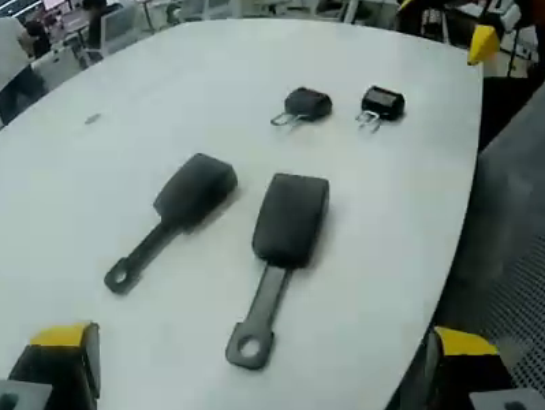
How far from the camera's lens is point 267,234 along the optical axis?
0.208 meters

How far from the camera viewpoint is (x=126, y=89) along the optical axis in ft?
1.346

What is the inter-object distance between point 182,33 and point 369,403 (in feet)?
2.337

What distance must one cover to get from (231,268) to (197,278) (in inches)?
1.05

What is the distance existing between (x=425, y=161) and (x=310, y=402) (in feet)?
0.752

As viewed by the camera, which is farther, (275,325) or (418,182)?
(418,182)

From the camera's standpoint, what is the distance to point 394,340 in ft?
0.545

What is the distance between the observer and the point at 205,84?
378mm

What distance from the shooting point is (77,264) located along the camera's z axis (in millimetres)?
218

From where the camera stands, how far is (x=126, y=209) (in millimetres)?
254

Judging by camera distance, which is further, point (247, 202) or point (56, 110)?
point (56, 110)

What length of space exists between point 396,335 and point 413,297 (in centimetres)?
3.1

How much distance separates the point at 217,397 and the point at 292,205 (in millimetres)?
146

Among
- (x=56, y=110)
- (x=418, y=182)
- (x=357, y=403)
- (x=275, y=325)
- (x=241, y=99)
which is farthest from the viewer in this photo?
(x=56, y=110)

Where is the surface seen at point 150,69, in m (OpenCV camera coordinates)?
(-0.218, -0.244, 0.447)

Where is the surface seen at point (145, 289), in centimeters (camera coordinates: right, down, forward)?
(-9.8, 6.7, 20.3)

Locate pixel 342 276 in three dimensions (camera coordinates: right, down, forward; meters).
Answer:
(0.050, 0.051, 0.199)

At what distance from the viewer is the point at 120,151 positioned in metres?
0.308

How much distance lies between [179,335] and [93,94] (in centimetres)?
46.1

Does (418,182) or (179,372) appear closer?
(179,372)

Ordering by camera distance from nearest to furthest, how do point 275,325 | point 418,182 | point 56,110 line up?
point 275,325, point 418,182, point 56,110

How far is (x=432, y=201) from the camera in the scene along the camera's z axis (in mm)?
225

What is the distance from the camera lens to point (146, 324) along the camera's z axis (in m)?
0.183
